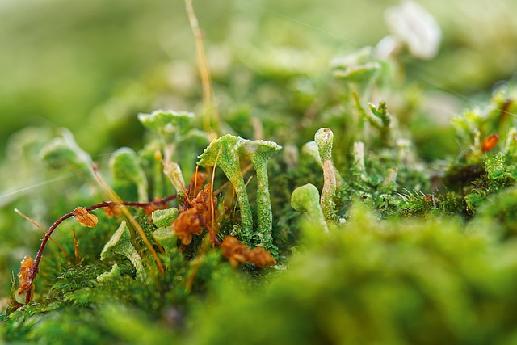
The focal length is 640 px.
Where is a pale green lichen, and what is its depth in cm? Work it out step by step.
Location: (262, 187)
Edges: (258, 140), (266, 248)
Size in pixels = √((266 − 258)² + (248 − 140)²) = 108 px
Real size ≈ 1.4 cm
Depth = focal length × real size ÷ size in pixels = 640 × 1.4 ÷ 108 = 8.3 cm
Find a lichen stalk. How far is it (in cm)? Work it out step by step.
Location: (327, 173)
Edges: (324, 128), (330, 220)
Size in pixels = √((330 − 324)² + (220 − 128)²) = 92 px
Real size ≈ 1.2 cm
Depth = focal length × real size ÷ size in pixels = 640 × 1.2 ÷ 92 = 8.3 cm
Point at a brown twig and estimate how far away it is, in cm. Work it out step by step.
Location: (70, 215)
Edges: (31, 268), (175, 195)
Size in pixels = √((175 − 31)² + (268 − 195)²) = 161 px
Real size ≈ 2.0 cm
Depth = focal length × real size ÷ size in pixels = 640 × 2.0 ÷ 161 = 8.0 cm
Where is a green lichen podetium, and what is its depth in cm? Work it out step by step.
Location: (233, 174)
Edges: (218, 138), (251, 243)
Size in pixels = √((251 − 218)² + (243 − 138)²) = 110 px
Real size ≈ 1.4 cm
Depth = focal length × real size ÷ size in pixels = 640 × 1.4 ÷ 110 = 8.1 cm
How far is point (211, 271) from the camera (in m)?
0.072
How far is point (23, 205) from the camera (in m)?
0.108
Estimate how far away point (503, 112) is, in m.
0.095
